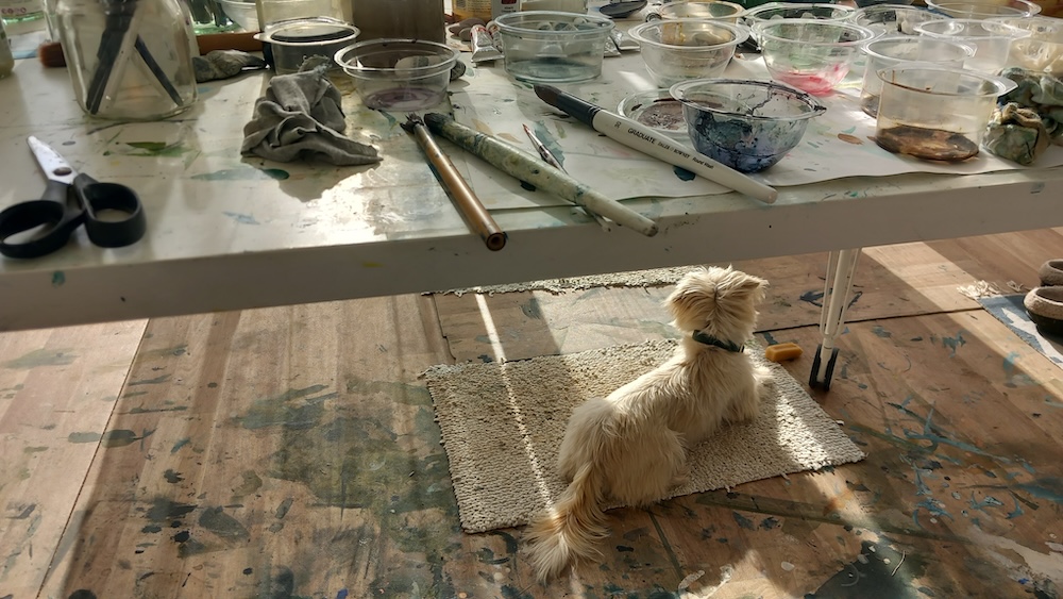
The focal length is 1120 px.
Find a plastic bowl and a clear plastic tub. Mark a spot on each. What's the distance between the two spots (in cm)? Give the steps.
Plastic bowl: at (744, 119), depth ≈ 90.4 cm
Clear plastic tub: at (935, 110), depth ≈ 97.7 cm
Gap in the image plane ≈ 18.2 cm
Depth gap = 97.7 - 90.4 = 7.3 cm
Total distance = √(gap in the image plane² + depth gap²) = √(18.2² + 7.3²) = 19.6 cm
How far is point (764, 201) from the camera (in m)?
0.887
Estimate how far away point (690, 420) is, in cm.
135.6
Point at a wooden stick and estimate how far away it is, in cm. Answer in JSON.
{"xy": [537, 172], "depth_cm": 89.7}
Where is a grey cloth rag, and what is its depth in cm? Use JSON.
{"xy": [303, 121], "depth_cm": 95.0}
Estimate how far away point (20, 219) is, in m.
0.824
